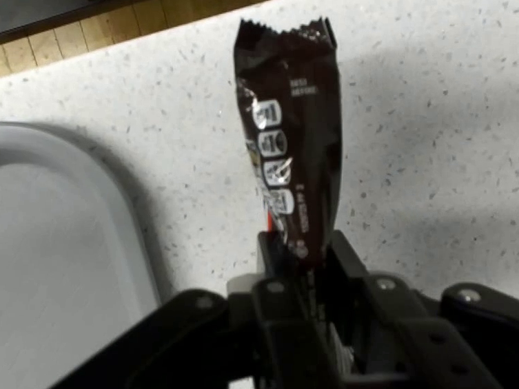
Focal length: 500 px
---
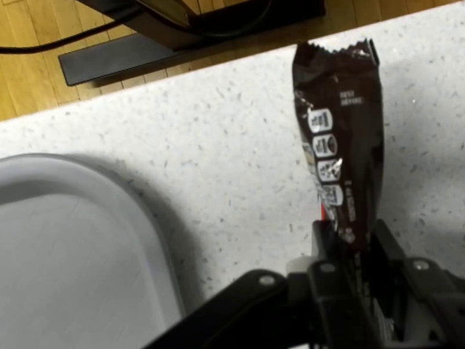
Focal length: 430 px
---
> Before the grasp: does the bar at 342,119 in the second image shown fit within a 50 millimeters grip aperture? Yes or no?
Yes
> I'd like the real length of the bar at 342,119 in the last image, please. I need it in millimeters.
63
